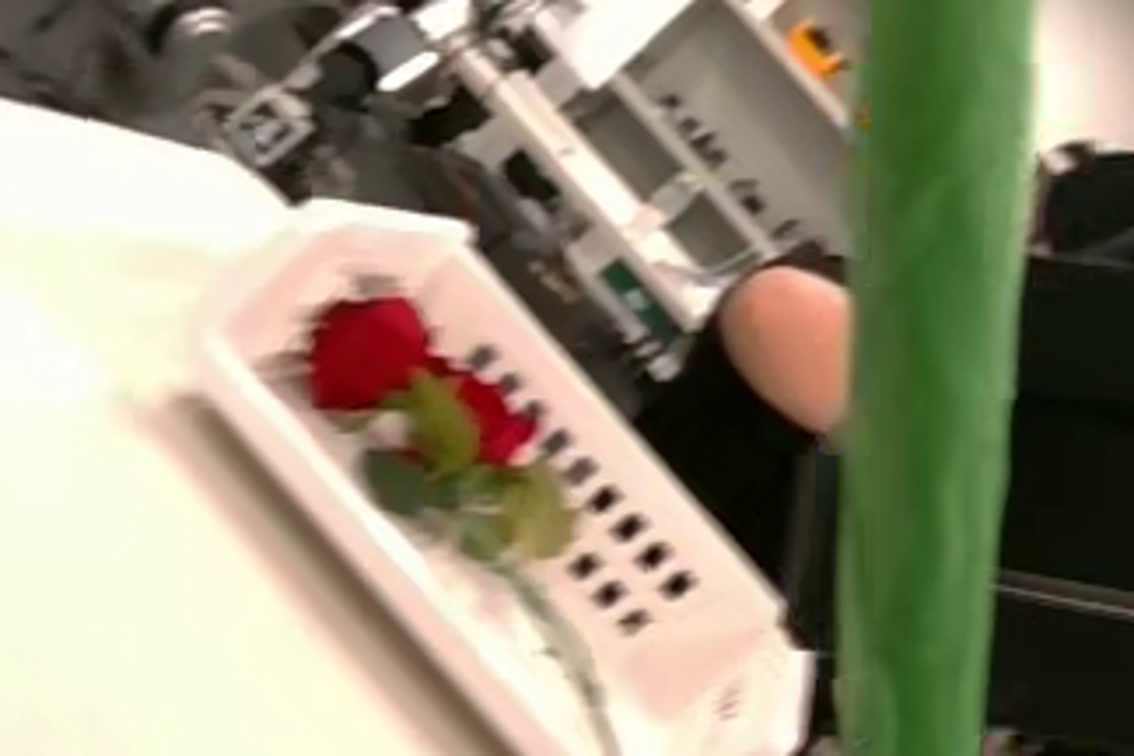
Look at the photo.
**what is distance of the rose seen at (x=355, y=355) to the camera
(Unit: inches) No need to be exact. Say it as you would aloud.**
thirty inches

**How wide must the gripper open to fit around the rose seen at (x=355, y=355) in inches? No need to be exact. Say it as you would aloud.**
three inches

